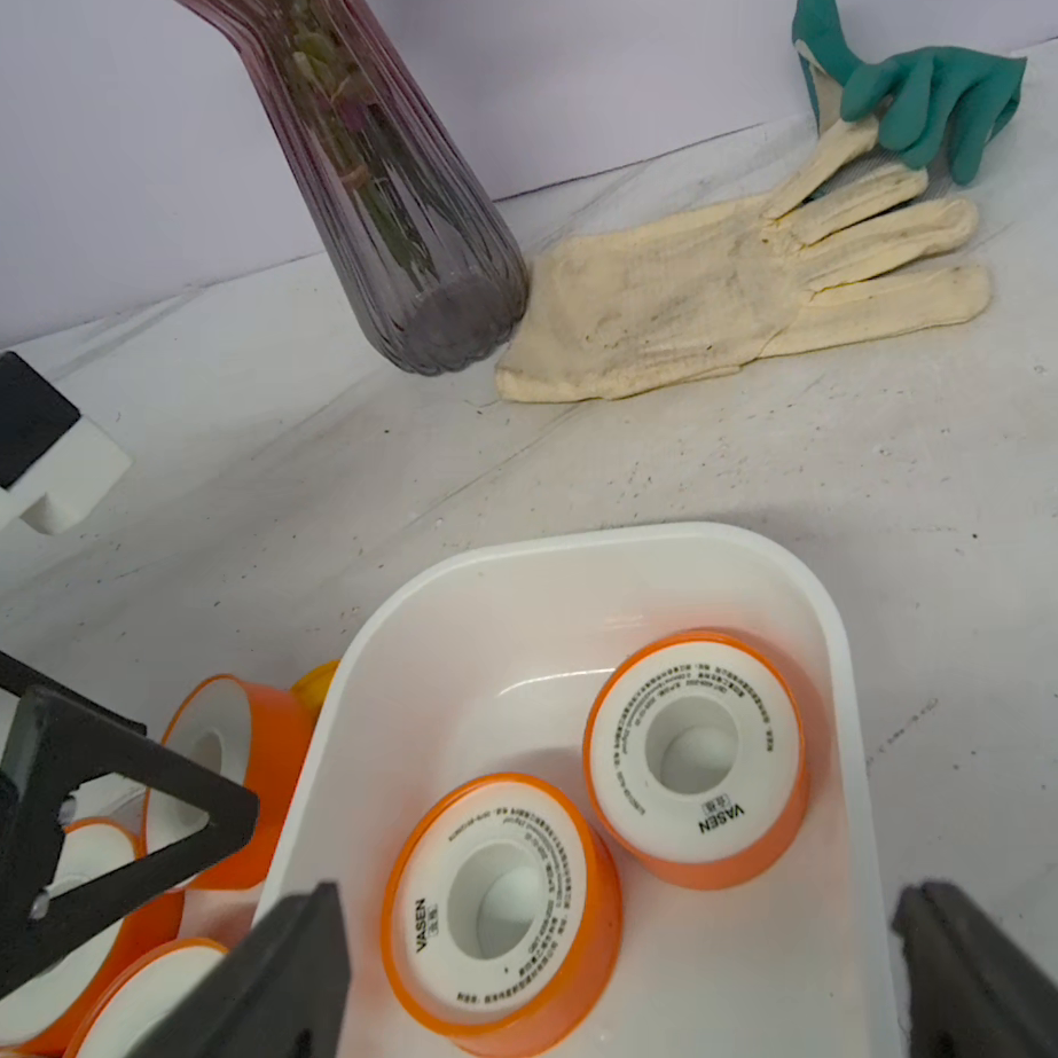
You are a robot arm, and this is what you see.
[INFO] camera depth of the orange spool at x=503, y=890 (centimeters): 25.0
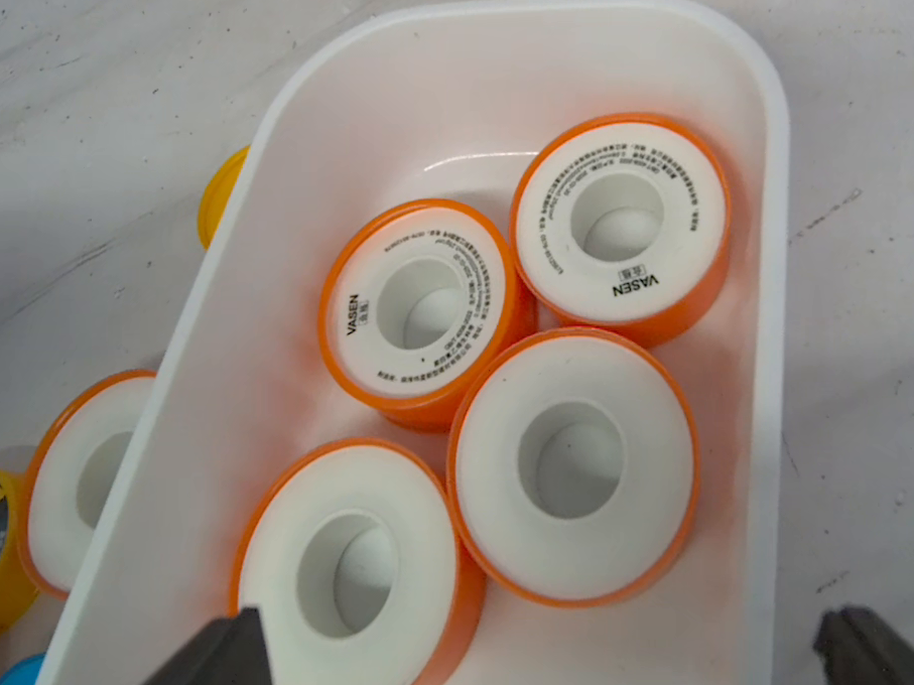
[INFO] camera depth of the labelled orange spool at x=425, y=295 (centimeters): 24.1
